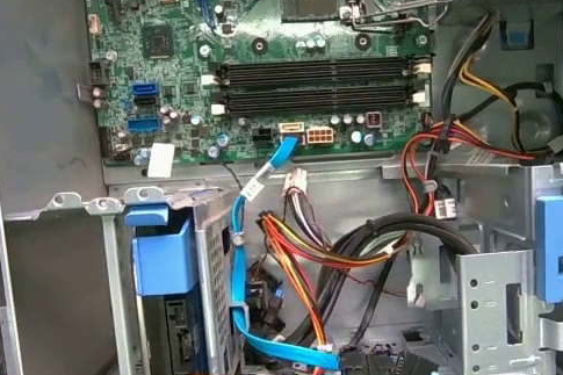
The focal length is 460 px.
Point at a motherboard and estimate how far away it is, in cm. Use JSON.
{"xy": [245, 34], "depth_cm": 33.6}
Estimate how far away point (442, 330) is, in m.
0.365
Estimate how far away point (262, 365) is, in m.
0.324
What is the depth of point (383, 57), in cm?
33.9
